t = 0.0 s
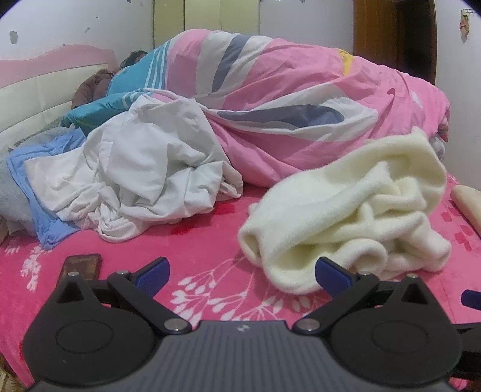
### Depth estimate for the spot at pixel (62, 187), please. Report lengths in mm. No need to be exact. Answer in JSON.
{"result_mm": 365}

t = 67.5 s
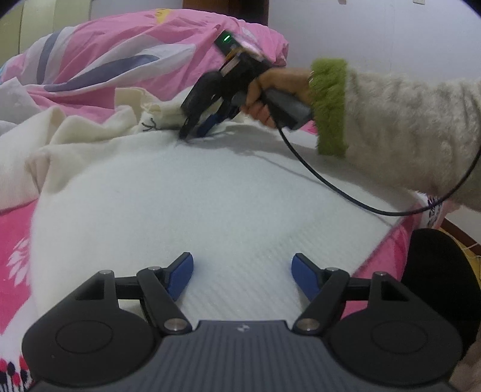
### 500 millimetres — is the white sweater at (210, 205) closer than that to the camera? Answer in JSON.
{"result": true}

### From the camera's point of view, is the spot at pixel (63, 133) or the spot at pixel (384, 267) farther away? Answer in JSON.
{"result": "spot at pixel (63, 133)"}

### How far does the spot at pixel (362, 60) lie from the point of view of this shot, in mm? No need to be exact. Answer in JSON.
{"result_mm": 1070}

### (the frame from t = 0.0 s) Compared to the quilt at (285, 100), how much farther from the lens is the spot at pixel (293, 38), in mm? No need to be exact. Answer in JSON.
{"result_mm": 1375}

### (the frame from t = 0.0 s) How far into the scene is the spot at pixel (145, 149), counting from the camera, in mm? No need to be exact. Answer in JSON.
{"result_mm": 370}

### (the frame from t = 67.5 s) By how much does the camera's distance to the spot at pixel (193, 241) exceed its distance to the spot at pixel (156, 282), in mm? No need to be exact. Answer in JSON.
{"result_mm": 79}

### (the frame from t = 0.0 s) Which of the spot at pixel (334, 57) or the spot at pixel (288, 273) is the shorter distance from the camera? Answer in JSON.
{"result": "spot at pixel (288, 273)"}

